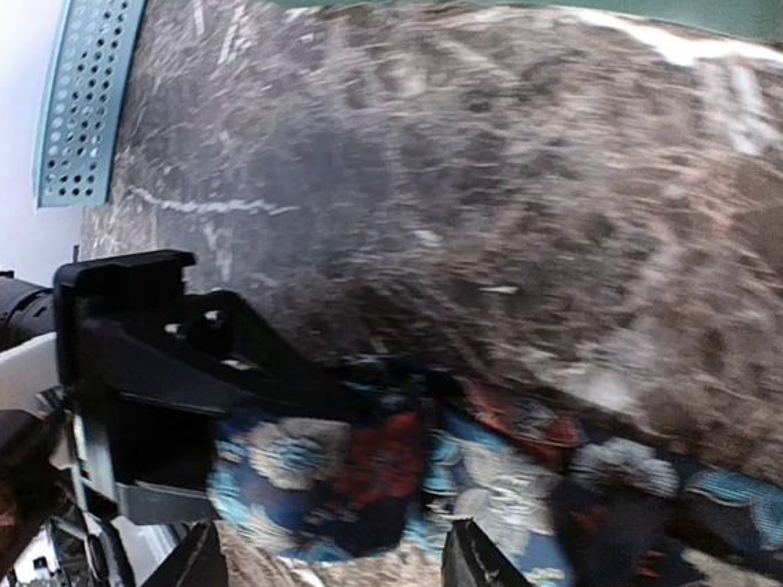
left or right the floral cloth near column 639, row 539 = right
